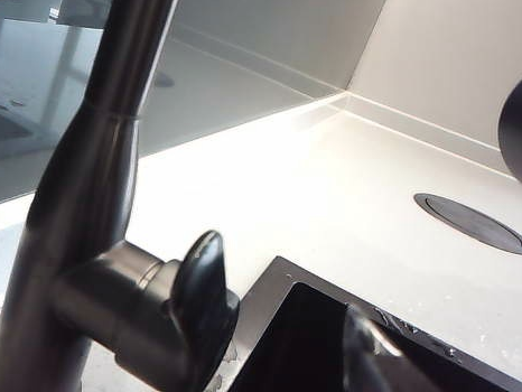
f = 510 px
**left shift needed to align gripper with the faucet at <119, 111>?**
yes

**How far forward along the tool axis does the faucet at <119, 111> sit relative to the gripper's fingertips?**
10.7 cm

